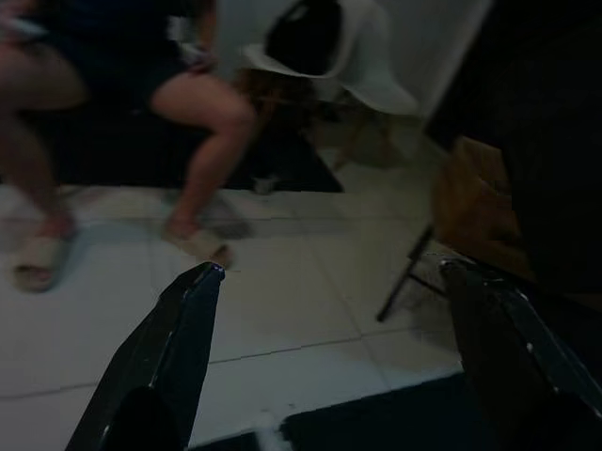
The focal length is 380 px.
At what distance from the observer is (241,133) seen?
1035 mm

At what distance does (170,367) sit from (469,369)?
0.213 ft

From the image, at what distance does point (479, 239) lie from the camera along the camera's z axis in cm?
93.5

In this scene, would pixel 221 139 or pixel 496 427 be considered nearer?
pixel 496 427

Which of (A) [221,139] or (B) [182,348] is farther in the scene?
(A) [221,139]

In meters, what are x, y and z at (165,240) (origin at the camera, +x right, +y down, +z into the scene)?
(-0.442, 0.053, 1.222)

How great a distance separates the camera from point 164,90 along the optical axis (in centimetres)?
101.9

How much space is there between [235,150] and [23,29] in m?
0.528

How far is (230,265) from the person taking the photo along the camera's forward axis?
1218mm

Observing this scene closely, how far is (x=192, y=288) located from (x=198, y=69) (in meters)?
1.033

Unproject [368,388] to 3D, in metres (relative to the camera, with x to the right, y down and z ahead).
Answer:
(0.167, 0.431, 0.999)

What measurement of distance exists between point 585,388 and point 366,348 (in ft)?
3.615

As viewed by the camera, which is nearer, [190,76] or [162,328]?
[162,328]

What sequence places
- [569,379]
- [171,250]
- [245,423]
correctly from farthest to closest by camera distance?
1. [171,250]
2. [245,423]
3. [569,379]

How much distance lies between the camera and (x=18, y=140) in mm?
898

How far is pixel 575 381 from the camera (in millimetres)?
65

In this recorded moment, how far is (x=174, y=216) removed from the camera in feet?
3.949

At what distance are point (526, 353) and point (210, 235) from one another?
3.881 feet

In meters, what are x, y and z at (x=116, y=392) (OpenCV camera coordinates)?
(-0.031, 0.028, 0.064)

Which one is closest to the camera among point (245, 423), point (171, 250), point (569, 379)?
point (569, 379)

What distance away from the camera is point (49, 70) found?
901mm

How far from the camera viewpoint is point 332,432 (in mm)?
880

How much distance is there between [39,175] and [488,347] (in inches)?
44.60
